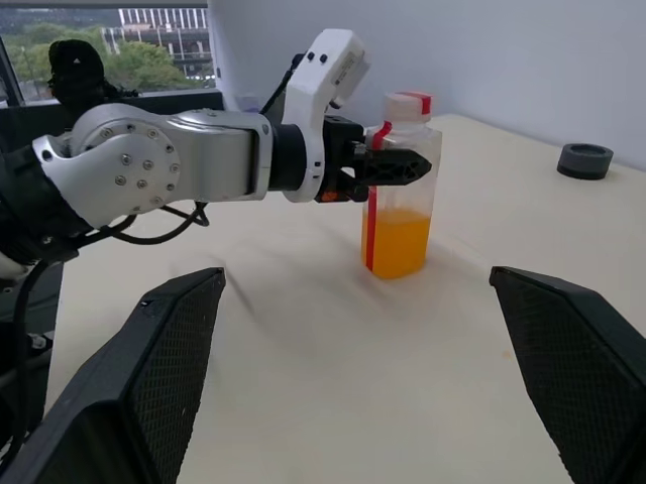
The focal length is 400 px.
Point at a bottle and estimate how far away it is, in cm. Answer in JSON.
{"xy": [401, 189], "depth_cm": 32.2}
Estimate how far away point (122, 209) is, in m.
0.230
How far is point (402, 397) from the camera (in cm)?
25.5
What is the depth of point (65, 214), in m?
0.222
